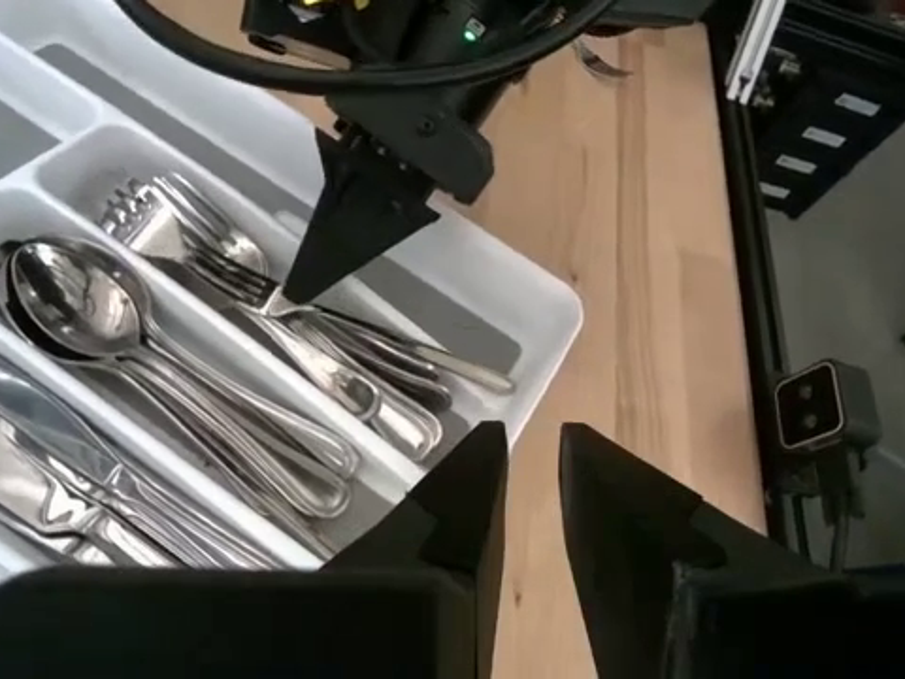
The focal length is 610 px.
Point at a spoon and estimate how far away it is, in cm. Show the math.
Position in the image: (85, 298)
Edge pixels: (20, 249), (344, 508)
Apparent span = sqrt((344 - 20)**2 + (508 - 249)**2) = 415 px
Real span ~ 18.5 cm
Distance from the camera = focal length * real span / apparent span = 610 * 18.5 / 415 = 27.2 cm
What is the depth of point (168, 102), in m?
0.378
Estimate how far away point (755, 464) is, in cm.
36.5
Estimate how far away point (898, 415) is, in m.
1.536
